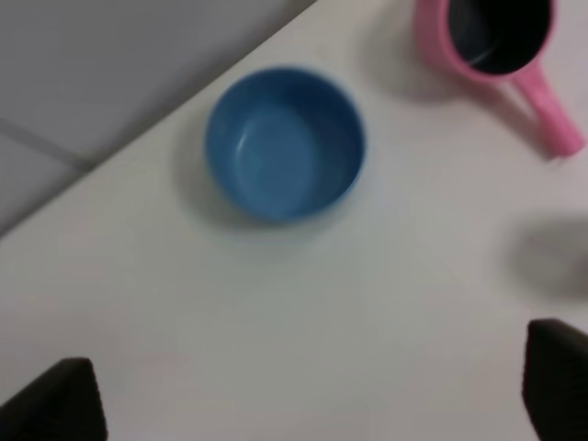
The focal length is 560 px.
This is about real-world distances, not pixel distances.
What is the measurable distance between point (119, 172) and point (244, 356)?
0.180m

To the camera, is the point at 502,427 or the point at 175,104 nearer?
the point at 502,427

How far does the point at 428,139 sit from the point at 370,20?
0.369 ft

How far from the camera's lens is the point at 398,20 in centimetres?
46.4

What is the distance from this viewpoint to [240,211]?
444mm

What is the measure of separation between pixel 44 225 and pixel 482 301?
34.8cm

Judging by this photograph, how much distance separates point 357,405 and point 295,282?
100 millimetres

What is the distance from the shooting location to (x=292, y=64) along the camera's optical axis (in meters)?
0.465

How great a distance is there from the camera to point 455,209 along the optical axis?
16.90 inches

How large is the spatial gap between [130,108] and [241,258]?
6.19 inches

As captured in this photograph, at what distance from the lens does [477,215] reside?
42.7 centimetres

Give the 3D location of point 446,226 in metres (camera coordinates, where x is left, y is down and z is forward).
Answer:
(-0.117, 0.007, 0.428)

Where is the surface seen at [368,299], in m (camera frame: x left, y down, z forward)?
(-0.058, 0.062, 0.422)

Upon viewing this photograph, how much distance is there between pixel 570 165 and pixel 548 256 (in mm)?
73

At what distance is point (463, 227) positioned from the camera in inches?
16.78

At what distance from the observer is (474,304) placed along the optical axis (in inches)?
16.34

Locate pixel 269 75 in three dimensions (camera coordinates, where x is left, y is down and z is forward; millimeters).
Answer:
(18, -108, 428)

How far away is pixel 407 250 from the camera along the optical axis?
1.400 feet

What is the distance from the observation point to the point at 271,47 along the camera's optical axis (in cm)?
46.9
